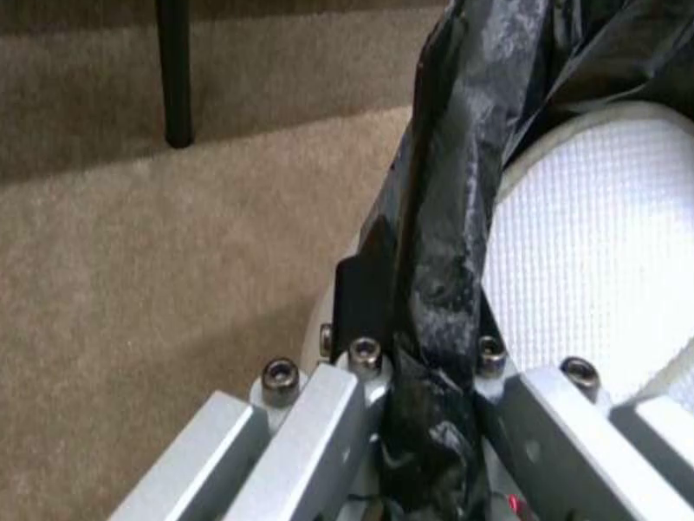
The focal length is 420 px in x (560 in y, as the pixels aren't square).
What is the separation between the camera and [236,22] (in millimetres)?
519

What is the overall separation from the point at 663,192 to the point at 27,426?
44.8 cm

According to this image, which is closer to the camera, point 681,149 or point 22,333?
point 681,149

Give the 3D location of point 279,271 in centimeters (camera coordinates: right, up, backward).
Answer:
(-7.0, -0.8, -45.1)

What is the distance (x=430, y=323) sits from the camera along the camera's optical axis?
0.086 m

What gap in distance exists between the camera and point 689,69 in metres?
0.173

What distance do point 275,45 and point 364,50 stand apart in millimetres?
123

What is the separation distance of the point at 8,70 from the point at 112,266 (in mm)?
182

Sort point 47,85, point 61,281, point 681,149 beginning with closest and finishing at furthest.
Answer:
point 681,149 → point 61,281 → point 47,85

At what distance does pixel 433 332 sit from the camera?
86 mm

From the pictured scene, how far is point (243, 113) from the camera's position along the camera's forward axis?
48.9cm

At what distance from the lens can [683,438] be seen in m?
0.068

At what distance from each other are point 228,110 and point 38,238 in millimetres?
206

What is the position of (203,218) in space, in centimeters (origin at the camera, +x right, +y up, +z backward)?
(-14.7, 3.3, -44.1)

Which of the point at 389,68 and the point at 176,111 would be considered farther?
the point at 389,68

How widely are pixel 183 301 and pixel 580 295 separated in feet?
1.126

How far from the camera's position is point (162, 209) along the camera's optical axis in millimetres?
429

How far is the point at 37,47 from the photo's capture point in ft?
1.421

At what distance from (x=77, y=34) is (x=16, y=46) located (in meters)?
0.054

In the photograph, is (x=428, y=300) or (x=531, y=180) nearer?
(x=428, y=300)

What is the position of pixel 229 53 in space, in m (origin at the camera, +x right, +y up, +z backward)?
(-0.139, 0.185, -0.504)

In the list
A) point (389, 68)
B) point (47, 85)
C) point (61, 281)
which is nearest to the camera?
point (61, 281)

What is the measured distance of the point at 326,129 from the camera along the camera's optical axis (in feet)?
1.708
